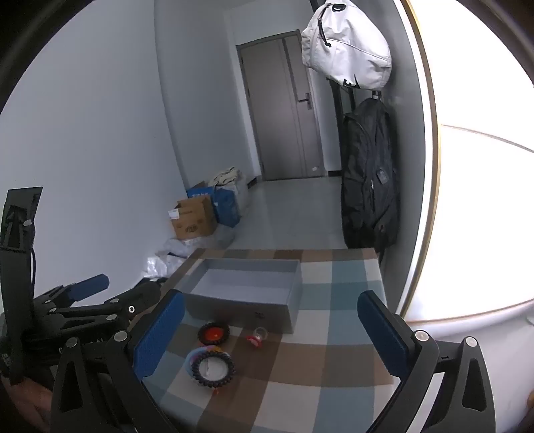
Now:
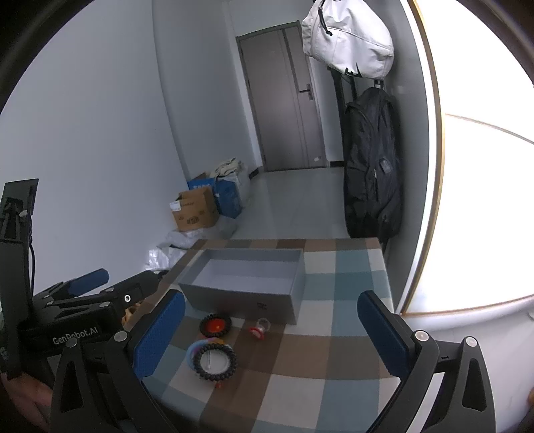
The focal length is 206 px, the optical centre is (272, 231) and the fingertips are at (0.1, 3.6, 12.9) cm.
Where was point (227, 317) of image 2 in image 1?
[225, 326]
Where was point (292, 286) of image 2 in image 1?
[289, 296]
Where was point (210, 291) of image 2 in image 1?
[208, 300]
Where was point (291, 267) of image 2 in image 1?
[288, 278]
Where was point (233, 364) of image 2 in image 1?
[231, 371]
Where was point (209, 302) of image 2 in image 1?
[207, 311]
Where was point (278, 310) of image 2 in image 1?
[275, 319]
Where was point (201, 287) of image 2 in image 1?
[199, 296]
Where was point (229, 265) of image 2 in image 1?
[227, 275]
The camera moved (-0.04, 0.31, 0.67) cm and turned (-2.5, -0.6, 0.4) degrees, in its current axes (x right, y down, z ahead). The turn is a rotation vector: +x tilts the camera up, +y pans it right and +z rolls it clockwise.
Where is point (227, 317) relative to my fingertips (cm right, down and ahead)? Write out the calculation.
Same point in image 1: (225, 326)
Lens distortion: small
Corrected for the turn = (225, 326) rotated by (2.5, 0.6, -0.4) degrees = (229, 315)
Disparity in x = 229 - 227 = 2 px, too small to triangulate
Estimated depth ~ 28.3 cm
Right of the camera ~ -6.8 cm
Down from the camera ~ 12.9 cm
Offset = (right, down, depth) - fingertips = (-6.8, 12.9, 28.3) - (0.1, 3.6, 12.9) = (-6.9, 9.3, 15.4) cm
Would the fingertips close on that exact spot? no
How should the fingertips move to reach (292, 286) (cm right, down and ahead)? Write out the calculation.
Same point in image 1: (289, 296)
Lens distortion: small
Corrected for the turn = (289, 296) rotated by (2.5, 0.6, -0.4) degrees = (291, 286)
Disparity in x = 291 - 292 = -1 px, too small to triangulate
Estimated depth ~ 24.6 cm
Right of the camera ~ 2.5 cm
Down from the camera ~ 6.8 cm
Offset = (right, down, depth) - fingertips = (2.5, 6.8, 24.6) - (0.1, 3.6, 12.9) = (2.4, 3.2, 11.7) cm
Would the fingertips close on that exact spot? no
